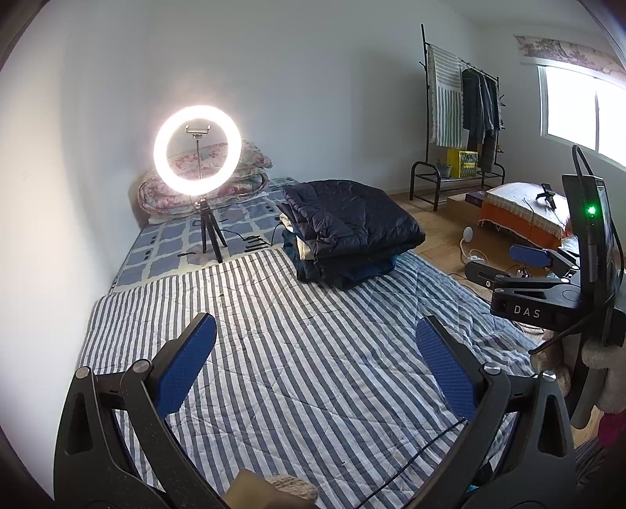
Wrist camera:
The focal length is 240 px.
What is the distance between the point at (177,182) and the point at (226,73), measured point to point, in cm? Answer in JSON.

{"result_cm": 121.2}

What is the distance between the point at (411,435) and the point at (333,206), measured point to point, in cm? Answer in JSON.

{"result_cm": 56.3}

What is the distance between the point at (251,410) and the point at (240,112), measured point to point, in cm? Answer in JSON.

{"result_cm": 165.7}

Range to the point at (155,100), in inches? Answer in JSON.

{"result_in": 43.0}

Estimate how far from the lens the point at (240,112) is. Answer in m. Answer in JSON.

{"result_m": 1.405}

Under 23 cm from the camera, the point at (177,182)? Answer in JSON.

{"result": false}

